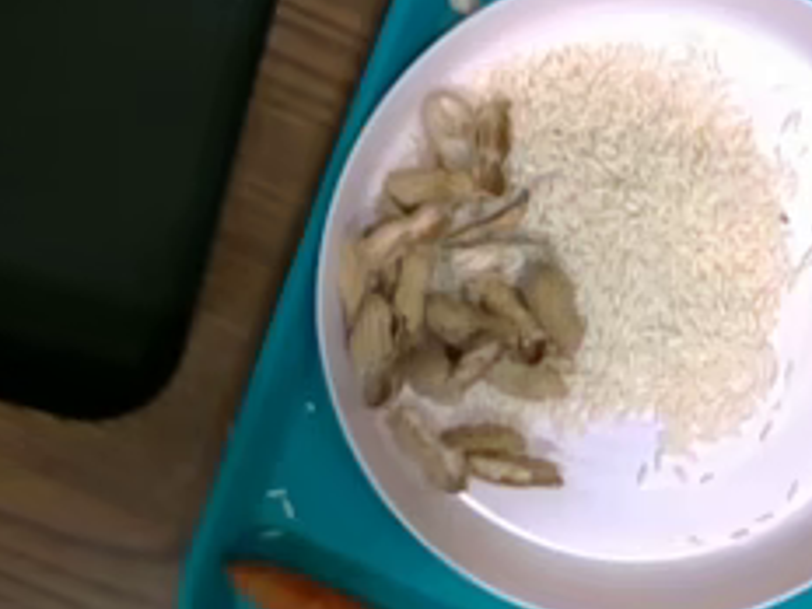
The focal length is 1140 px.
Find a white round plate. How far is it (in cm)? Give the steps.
Position in the image: (670, 547)
Opposite edges: (502, 0), (796, 588)
Span in pixels = sqrt((796 - 502)**2 + (588 - 0)**2) = 657 px
Real span ~ 18.7 cm
Distance = focal length * real span / span in pixels = 1140 * 18.7 / 657 = 32.4 cm
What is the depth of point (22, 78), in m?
0.324
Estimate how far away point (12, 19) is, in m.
0.322
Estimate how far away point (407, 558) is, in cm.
33.8
